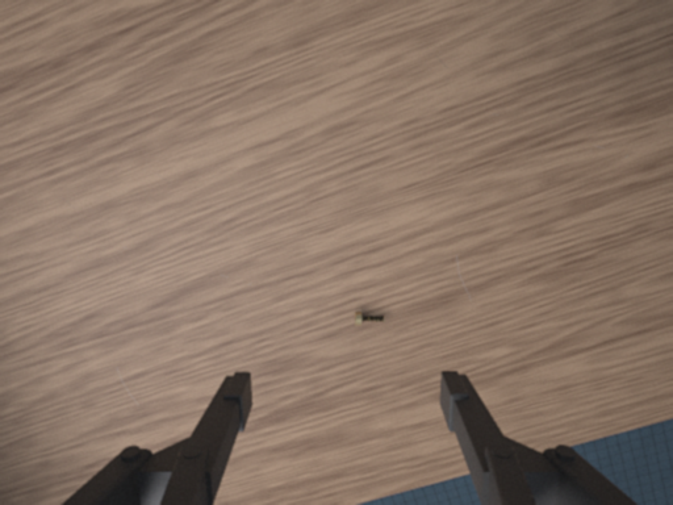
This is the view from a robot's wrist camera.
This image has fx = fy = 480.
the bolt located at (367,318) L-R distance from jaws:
right: 2.0 cm
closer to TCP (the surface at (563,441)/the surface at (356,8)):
the surface at (356,8)
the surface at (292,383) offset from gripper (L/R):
left: 4.6 cm
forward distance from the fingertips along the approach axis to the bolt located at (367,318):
23.9 cm
